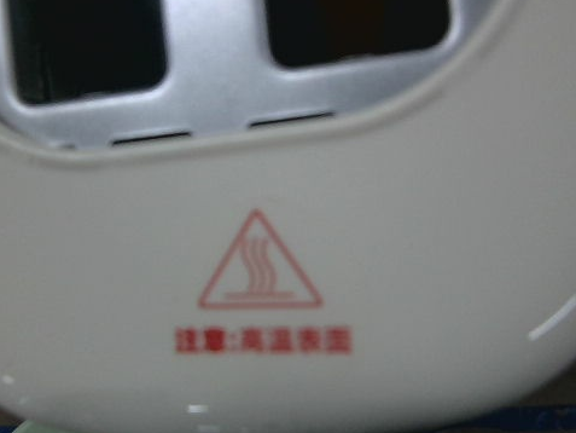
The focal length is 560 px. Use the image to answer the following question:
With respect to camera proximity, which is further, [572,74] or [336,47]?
[336,47]

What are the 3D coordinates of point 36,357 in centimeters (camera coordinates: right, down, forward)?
(-3.9, 2.2, 8.7)

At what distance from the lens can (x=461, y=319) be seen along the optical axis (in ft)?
0.246

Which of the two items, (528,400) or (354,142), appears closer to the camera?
(354,142)

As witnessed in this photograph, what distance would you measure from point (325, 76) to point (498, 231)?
0.032m

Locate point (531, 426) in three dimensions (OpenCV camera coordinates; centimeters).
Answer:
(9.7, 8.3, 22.3)

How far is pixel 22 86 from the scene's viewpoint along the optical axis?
92 mm

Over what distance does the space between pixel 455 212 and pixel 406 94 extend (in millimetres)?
17

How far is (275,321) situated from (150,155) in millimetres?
30

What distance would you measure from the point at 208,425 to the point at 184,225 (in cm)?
3.0

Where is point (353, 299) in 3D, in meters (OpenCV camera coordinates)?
(0.009, 0.011, 0.077)

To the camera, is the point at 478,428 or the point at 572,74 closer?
the point at 572,74

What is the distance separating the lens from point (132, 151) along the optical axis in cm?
8.3

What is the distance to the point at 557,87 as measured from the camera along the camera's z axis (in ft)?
0.236

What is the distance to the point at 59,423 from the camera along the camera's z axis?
90mm

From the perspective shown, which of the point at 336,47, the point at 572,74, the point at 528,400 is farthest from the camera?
the point at 528,400

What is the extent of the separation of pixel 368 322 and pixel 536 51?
0.042 metres

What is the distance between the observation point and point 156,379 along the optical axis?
83 mm

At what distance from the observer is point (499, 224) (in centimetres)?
7.4

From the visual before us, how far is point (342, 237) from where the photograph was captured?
0.076 metres

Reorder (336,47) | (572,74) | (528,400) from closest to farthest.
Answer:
(572,74), (336,47), (528,400)

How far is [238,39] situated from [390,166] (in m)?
0.030

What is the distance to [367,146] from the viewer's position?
0.248 feet
